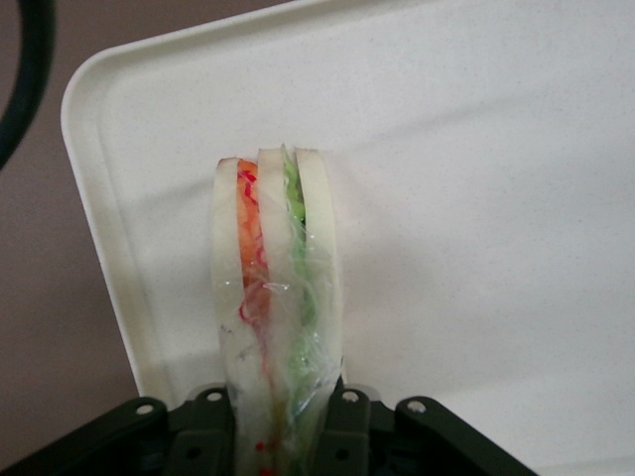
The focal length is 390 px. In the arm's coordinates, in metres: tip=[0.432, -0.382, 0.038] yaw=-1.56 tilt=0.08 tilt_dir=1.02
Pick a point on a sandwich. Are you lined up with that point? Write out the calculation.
Sandwich: at (274, 288)
Going straight down, the gripper lands at: (291, 366)
Gap right in the image ≈ 0.000 m
Gap up in the image ≈ 0.043 m
Image right, in the arm's axes = (cos(yaw), sin(yaw)) = (cos(-1.56), sin(-1.56)) = (0.011, -1.000)
Image up, in the arm's axes = (-sin(yaw), cos(yaw)) = (1.000, 0.011)
Move = gap right × image right + gap up × image up = 0.000 × (0.011, -1.000) + 0.043 × (1.000, 0.011) = (0.043, 0.000) m
Target = tip + move = (0.432, -0.382) + (0.043, 0.000) = (0.475, -0.382) m
Distance to move = √(0.043² + 0.000²) = 0.043 m
Lined up (within 0.02 m)? 0.043 ≥ 0.02, so no
